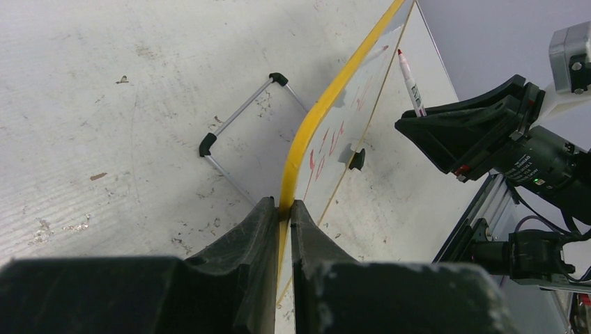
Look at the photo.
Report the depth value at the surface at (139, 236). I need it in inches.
10.2 inches
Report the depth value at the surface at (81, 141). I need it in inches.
9.8 inches
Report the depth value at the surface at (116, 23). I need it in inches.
11.1 inches
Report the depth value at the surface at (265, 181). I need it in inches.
13.7 inches
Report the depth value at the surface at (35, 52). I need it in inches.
9.5 inches
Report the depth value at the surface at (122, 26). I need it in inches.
11.2 inches
